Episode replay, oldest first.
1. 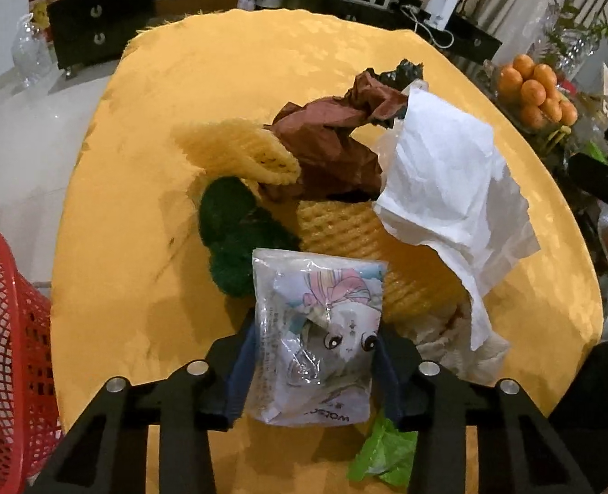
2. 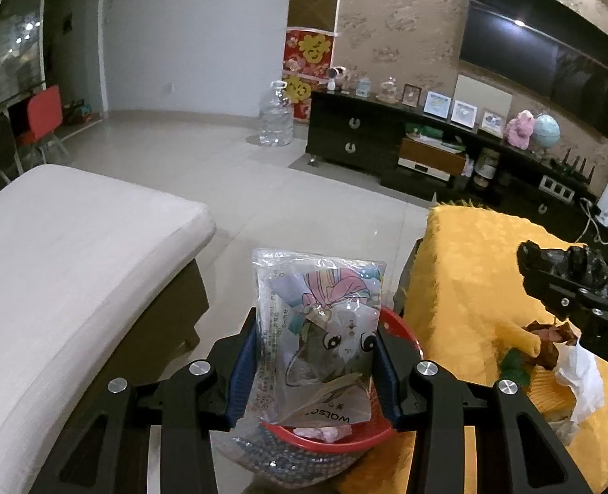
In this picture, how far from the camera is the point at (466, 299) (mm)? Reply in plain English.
387 millimeters from the camera.
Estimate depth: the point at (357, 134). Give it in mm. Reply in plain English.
It's roughly 1352 millimeters from the lens.
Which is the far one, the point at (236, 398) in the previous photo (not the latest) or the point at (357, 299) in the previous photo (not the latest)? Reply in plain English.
The point at (357, 299) in the previous photo (not the latest), by depth.
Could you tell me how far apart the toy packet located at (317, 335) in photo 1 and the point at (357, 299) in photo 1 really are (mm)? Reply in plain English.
My estimate is 19 millimeters.
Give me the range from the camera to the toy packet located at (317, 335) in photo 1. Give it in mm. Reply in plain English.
Its depth is about 97 millimeters.
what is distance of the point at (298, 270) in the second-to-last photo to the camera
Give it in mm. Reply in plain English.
Depth: 101 millimeters.
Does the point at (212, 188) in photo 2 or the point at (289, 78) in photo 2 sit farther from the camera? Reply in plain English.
Farther: the point at (289, 78) in photo 2
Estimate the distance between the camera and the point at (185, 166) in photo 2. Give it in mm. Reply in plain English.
The camera is 1527 millimeters from the point at (185, 166) in photo 2.
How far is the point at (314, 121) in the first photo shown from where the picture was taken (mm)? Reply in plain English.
That's 120 millimeters.
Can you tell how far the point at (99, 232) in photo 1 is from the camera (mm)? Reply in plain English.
I'd say 138 millimeters.
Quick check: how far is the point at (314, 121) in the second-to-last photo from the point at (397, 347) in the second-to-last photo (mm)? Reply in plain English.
Straight line: 101 millimeters.
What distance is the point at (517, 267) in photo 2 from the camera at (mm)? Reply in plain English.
It's 454 millimeters away.
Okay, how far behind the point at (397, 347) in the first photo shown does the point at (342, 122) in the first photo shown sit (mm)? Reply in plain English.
The point at (342, 122) in the first photo shown sits 33 millimeters further back.
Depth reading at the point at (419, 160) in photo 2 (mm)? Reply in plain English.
It's roughly 1351 millimeters from the lens.
